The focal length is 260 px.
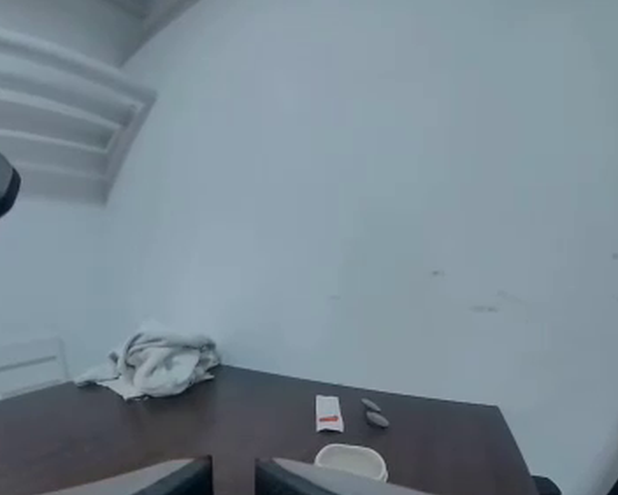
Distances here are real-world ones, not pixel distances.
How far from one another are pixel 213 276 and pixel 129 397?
566 mm

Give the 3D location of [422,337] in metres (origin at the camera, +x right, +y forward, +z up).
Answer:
(0.316, 0.709, -0.227)

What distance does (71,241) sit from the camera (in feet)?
3.958

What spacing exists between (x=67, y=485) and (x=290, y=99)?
1212mm

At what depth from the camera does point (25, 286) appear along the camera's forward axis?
0.888 meters

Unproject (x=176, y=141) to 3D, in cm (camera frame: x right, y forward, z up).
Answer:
(-59.2, 119.3, 54.1)

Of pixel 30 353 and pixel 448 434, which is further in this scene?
pixel 30 353

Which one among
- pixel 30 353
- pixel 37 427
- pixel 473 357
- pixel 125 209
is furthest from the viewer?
pixel 125 209

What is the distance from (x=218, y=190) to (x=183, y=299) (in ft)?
1.596

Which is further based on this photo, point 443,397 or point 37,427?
point 443,397

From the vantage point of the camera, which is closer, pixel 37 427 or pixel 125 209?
pixel 37 427

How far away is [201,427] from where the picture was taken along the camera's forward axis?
44.9 cm

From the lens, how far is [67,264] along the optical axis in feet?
3.774

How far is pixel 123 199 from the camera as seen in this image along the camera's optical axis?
1.343 meters

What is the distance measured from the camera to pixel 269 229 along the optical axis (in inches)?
36.56

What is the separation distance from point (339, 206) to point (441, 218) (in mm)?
283

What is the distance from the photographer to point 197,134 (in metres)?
1.133

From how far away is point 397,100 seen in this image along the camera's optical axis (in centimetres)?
82.0

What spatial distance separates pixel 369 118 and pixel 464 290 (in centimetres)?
55.0

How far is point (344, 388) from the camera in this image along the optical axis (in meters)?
0.732

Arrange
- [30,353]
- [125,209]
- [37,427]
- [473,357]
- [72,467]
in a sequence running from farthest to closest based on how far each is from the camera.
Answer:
[125,209]
[30,353]
[473,357]
[37,427]
[72,467]

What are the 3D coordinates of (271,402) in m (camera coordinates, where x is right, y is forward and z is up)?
(-0.082, 0.610, -0.397)

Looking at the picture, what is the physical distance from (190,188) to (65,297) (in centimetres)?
97.7
